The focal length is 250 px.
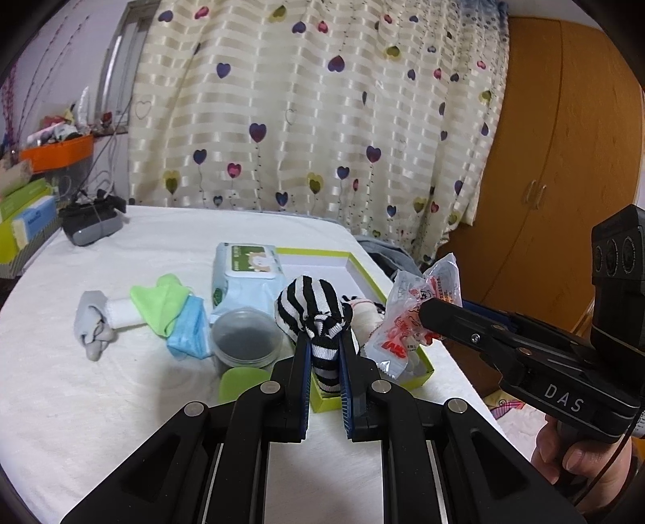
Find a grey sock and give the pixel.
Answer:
[92,327]

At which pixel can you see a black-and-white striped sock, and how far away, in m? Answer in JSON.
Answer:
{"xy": [312, 308], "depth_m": 0.122}

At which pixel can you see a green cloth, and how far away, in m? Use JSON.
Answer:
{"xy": [159, 300], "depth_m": 0.241}

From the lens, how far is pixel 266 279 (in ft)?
0.92

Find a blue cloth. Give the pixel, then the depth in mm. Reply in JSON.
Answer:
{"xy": [191, 330], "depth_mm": 230}

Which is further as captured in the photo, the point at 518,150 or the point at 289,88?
the point at 518,150

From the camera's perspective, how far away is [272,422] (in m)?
0.07

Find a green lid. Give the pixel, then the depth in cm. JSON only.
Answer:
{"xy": [241, 382], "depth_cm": 17.5}

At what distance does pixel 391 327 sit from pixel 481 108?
103.8 cm

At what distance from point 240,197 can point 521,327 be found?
2.593ft

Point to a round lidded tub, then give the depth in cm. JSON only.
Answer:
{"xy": [246, 343], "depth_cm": 22.1}

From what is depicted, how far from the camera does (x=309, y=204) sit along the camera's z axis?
2.760 ft

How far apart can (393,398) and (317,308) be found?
0.06m

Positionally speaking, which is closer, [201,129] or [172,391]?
[172,391]

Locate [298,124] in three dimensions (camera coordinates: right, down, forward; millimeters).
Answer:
(-69, -442, 638)

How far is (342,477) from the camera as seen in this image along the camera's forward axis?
16.8cm

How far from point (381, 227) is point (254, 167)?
0.55 m

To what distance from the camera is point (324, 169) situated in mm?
768

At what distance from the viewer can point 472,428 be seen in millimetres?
52

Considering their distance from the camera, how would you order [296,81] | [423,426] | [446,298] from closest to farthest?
[423,426], [446,298], [296,81]

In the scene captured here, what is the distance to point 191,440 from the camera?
50mm

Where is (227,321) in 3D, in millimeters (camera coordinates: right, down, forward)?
(-91, 46, 226)

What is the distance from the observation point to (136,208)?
467 millimetres
